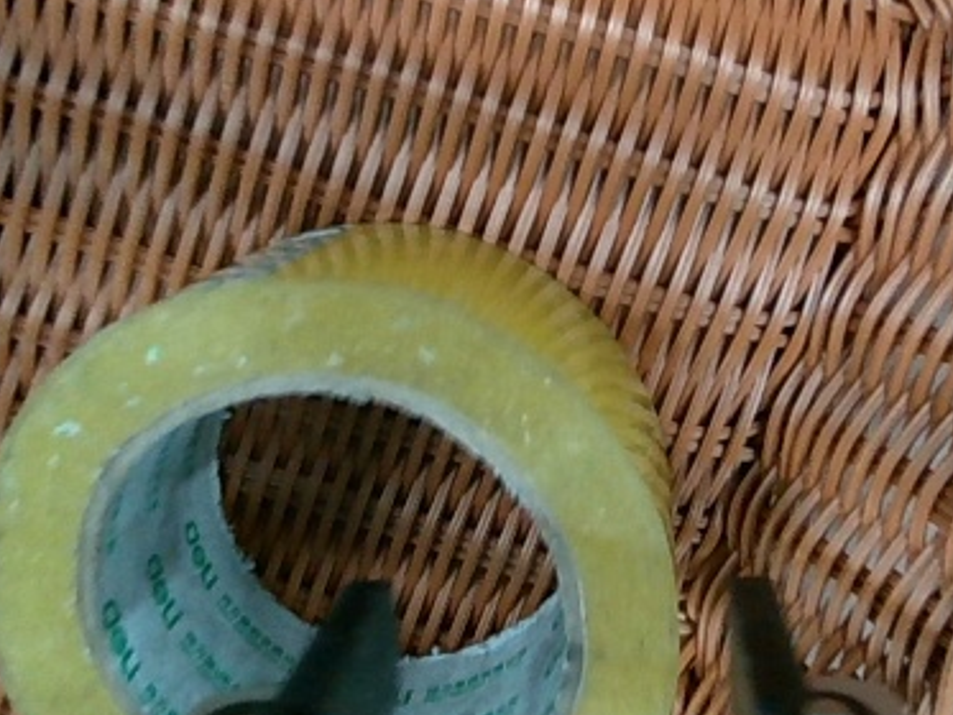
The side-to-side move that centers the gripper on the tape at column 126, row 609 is 7 cm left.
